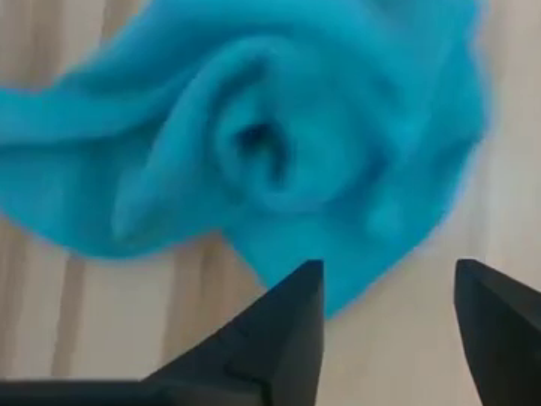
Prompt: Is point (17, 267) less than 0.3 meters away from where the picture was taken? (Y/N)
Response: Y

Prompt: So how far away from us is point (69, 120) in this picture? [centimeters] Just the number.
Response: 20.4

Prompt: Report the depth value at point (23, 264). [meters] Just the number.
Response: 0.217

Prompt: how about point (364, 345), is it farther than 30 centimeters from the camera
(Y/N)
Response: N

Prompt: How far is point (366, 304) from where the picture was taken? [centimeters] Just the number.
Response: 20.8

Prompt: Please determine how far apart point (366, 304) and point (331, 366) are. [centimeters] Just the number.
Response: 3.0

